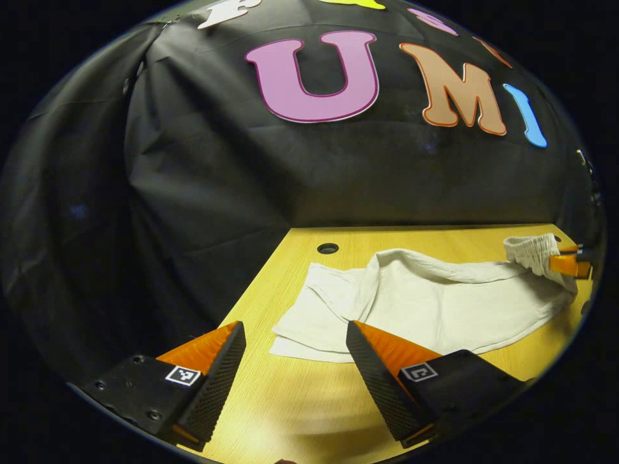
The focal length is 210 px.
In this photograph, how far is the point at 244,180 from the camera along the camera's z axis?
1.721ft

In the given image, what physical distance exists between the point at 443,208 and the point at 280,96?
538mm

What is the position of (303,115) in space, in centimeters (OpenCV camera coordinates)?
(-0.9, -30.2, 40.3)

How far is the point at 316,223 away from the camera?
0.61 m

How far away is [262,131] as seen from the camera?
44.0 centimetres

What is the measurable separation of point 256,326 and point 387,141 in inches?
19.60

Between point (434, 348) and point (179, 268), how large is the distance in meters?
0.83

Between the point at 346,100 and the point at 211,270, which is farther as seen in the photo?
the point at 211,270

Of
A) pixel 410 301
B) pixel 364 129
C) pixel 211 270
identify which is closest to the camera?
pixel 410 301

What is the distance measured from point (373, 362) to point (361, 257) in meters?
0.40

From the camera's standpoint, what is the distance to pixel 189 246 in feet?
2.06

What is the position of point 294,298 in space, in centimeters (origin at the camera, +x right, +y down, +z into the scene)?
(-2.5, 13.4, 35.0)

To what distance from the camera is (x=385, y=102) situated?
1.149ft

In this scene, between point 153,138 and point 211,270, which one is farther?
point 211,270

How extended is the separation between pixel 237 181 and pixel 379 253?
1.372ft

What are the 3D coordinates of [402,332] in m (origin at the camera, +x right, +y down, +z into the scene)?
(0.131, 0.155, 0.233)

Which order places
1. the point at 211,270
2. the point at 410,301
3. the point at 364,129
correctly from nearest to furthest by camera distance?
1. the point at 410,301
2. the point at 364,129
3. the point at 211,270

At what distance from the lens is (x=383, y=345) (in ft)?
0.33

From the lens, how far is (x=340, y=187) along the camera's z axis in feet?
1.70

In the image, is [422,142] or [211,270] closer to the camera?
[422,142]

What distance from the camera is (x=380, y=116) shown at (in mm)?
376

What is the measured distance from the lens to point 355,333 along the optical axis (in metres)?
0.13

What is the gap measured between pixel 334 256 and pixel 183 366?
0.44 m
